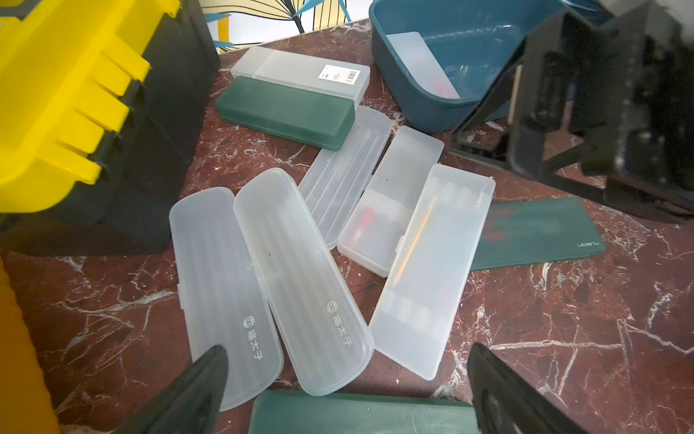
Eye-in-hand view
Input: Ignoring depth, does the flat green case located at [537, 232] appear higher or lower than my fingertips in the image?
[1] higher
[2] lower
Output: [1]
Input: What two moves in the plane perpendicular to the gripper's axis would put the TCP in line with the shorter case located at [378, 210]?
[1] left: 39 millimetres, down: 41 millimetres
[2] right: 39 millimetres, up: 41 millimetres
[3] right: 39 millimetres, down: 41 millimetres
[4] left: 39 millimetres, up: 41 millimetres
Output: [3]
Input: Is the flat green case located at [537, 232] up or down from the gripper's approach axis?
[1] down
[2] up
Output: [1]
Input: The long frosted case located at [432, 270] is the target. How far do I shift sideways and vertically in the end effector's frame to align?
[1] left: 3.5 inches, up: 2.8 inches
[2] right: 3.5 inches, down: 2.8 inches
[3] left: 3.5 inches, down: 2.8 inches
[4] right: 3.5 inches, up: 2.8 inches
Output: [2]
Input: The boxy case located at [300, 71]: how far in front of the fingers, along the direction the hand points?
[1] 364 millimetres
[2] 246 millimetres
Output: [1]
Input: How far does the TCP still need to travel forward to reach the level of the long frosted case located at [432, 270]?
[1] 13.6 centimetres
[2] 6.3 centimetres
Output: [1]
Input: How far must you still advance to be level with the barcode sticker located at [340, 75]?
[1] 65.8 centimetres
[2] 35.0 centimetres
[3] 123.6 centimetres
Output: [2]
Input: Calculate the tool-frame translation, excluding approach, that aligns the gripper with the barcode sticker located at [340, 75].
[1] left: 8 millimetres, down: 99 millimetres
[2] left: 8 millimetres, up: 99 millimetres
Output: [2]
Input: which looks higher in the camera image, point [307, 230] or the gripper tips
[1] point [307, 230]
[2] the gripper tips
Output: [1]
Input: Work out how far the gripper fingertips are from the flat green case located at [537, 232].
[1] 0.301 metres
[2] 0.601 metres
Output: [1]
